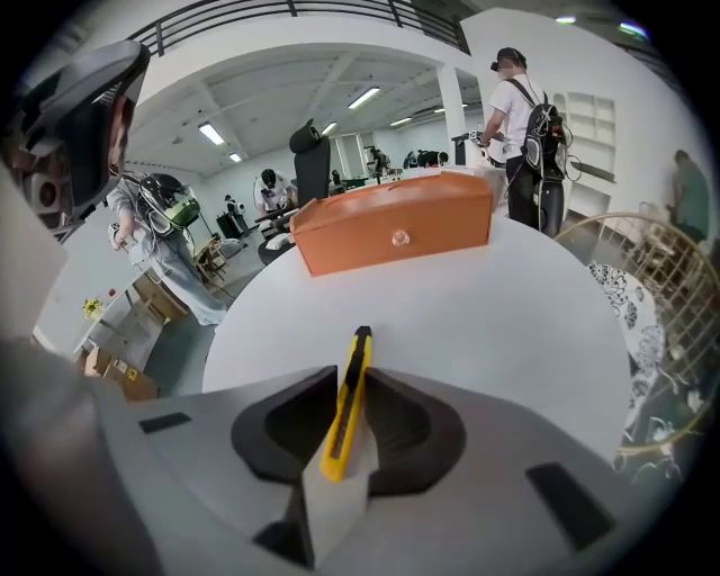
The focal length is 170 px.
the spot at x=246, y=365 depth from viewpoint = 5.5 inches
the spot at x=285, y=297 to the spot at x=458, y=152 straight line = 111.7 inches
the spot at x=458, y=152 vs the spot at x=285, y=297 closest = The spot at x=285, y=297
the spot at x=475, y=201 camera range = 6.1 inches
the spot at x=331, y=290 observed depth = 7.6 inches
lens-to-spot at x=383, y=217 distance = 6.8 inches
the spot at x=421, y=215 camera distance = 6.7 inches
